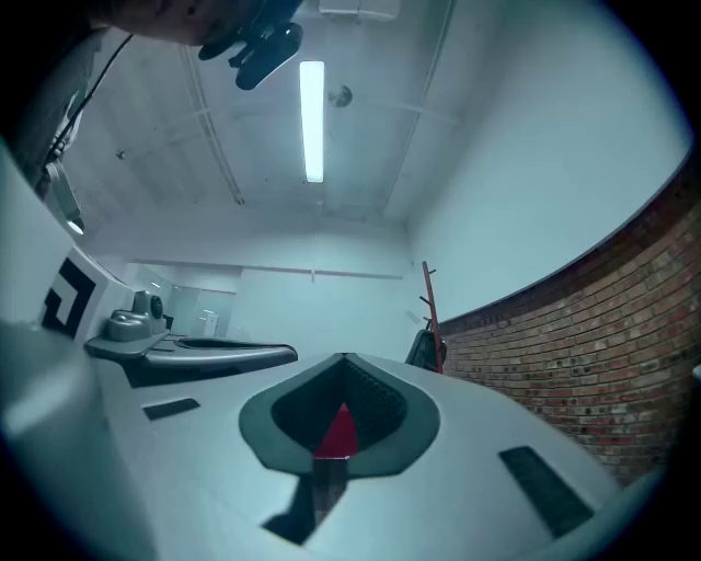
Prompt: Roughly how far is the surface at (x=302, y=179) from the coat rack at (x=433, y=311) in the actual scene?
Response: 242 cm

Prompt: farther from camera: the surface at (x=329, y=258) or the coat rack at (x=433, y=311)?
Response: the surface at (x=329, y=258)

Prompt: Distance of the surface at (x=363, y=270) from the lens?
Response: 224 cm

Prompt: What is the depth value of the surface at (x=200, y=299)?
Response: 213 cm

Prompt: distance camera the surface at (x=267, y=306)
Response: 193 cm

